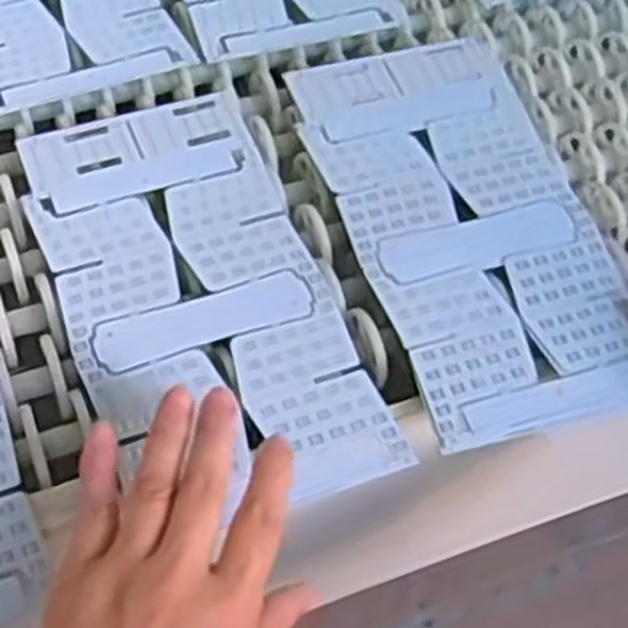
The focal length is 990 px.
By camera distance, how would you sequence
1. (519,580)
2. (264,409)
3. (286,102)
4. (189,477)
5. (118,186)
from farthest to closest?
(519,580), (286,102), (118,186), (264,409), (189,477)

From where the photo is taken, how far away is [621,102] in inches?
24.25

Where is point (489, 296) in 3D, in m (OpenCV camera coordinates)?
(0.087, -0.009, 0.504)

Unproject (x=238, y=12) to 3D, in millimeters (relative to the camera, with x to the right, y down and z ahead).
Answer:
(-47, -186, 607)

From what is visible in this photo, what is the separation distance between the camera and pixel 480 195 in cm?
54.2

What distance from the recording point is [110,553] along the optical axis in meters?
0.366

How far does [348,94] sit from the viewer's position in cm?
57.2

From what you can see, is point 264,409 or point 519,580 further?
point 519,580

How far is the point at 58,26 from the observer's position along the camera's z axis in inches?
22.89

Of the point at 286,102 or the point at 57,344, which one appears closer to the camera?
the point at 57,344

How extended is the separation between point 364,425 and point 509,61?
279mm

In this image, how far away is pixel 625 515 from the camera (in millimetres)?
1478

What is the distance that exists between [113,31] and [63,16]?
3.3cm

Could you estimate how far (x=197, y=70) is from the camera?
0.591 m

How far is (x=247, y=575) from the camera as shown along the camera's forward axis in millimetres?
369

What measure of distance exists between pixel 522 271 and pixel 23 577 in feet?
0.937

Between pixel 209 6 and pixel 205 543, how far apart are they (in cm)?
36.4

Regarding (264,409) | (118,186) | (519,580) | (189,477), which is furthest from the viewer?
(519,580)

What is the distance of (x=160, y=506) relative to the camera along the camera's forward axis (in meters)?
0.378

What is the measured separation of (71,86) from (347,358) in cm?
23.3

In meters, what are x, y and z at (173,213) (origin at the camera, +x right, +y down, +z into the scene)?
(-0.074, -0.052, 0.512)

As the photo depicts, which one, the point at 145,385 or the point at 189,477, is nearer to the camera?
the point at 189,477

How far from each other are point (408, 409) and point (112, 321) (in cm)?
14.8
